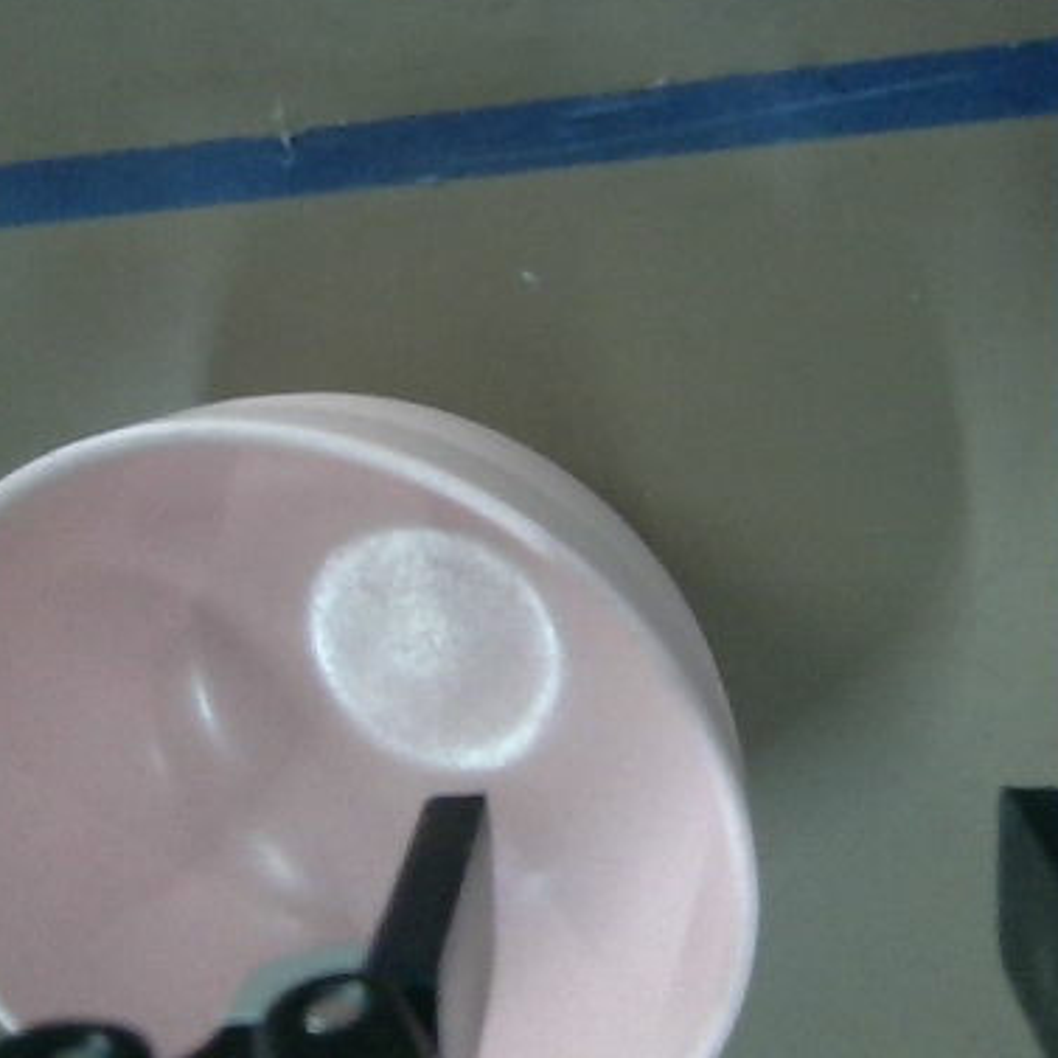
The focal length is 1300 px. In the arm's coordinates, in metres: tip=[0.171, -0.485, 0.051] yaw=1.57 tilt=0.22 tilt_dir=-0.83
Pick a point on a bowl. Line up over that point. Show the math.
Bowl: at (186, 666)
Where the gripper would land: (772, 675)
Offset right in the picture ≈ -0.095 m
Offset up in the picture ≈ 0.000 m
Picture right, in the arm's axes = (cos(yaw), sin(yaw)) = (cos(1.57), sin(1.57)) = (0.001, 1.000)
Picture up, in the arm's axes = (-sin(yaw), cos(yaw)) = (-1.000, 0.001)
Move = offset right × picture right + offset up × picture up = -0.095 × (0.001, 1.000) + 0.000 × (-1.000, 0.001) = (0.000, -0.095) m
Goal = tip + move = (0.171, -0.485) + (0.000, -0.095) = (0.171, -0.580) m
Distance to move = √(0.000² + (-0.095)²) = 0.095 m
Lined up before moving (within 0.02 m)? 0.095 ≥ 0.02, so no
